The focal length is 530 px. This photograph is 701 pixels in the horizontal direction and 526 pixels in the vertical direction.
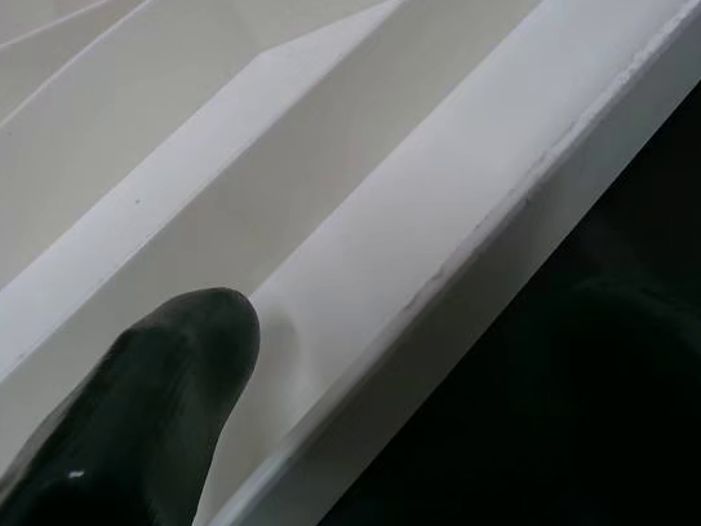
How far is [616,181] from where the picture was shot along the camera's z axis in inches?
4.48

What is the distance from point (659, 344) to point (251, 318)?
6.9 cm

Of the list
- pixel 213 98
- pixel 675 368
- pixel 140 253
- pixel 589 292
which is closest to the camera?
pixel 675 368

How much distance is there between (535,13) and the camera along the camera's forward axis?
0.489ft

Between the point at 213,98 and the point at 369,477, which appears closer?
the point at 369,477

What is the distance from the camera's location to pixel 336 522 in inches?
3.89

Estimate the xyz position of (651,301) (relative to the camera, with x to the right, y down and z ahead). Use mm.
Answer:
(43, 6, 73)

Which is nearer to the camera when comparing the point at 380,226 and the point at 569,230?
the point at 569,230

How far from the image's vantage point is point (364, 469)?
0.322ft

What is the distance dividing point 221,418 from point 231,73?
0.170 metres

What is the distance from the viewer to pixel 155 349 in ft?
0.229

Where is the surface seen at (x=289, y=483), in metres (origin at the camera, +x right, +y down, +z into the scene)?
(-0.009, 0.032, 0.076)

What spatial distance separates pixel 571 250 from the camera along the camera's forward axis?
0.338 feet

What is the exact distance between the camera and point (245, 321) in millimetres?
97

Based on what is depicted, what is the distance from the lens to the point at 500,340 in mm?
105

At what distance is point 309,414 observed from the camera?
78 mm

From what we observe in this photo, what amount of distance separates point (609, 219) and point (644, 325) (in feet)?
0.131

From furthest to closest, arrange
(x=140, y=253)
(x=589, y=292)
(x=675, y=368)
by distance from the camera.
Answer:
(x=140, y=253), (x=589, y=292), (x=675, y=368)

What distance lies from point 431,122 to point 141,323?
104 mm

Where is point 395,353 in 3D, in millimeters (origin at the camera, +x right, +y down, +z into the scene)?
(7, 13, 77)

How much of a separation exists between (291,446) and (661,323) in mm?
55

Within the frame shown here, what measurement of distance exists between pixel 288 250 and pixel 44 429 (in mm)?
88

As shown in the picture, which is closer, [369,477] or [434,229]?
[369,477]
